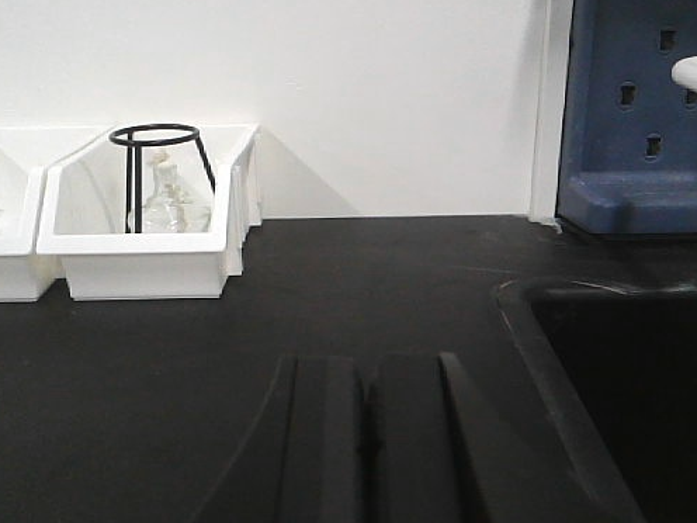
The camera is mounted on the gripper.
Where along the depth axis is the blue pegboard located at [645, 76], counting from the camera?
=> About 72.4 cm.
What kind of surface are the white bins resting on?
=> A black lab-style benchtop
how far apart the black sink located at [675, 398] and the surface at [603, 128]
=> About 29.0 cm.
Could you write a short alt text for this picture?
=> A robot gripper faces a black bench with white bins holding a black ring stand and clear glassware, beside a black sink and a blue pegboard.
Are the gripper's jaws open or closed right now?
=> Closed, or very nearly so
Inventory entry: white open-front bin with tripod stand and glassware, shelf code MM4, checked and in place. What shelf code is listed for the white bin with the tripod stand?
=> MM4
